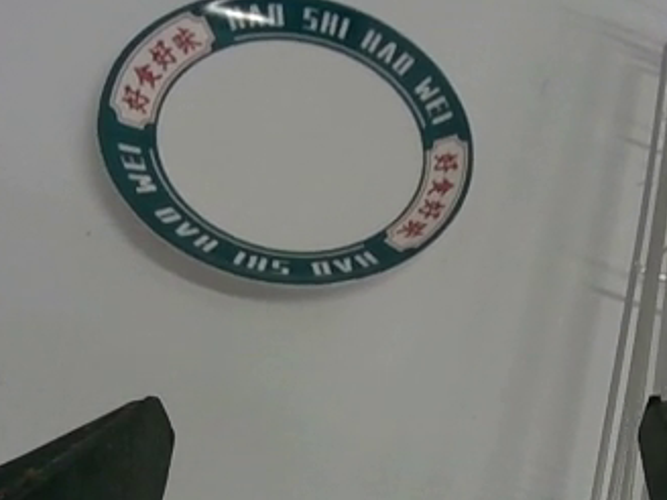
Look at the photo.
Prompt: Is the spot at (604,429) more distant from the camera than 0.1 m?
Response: yes

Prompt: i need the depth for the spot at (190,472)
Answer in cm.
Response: 32.2 cm

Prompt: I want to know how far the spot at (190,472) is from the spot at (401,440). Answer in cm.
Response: 8.8 cm

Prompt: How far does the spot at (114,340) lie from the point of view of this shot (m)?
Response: 0.348 m

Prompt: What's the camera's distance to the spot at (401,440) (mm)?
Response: 339 mm

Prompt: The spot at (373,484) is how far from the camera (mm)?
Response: 327 mm

